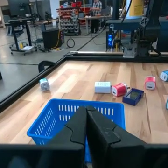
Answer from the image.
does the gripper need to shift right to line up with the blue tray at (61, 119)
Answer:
nope
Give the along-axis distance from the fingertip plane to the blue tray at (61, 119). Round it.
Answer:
20 centimetres
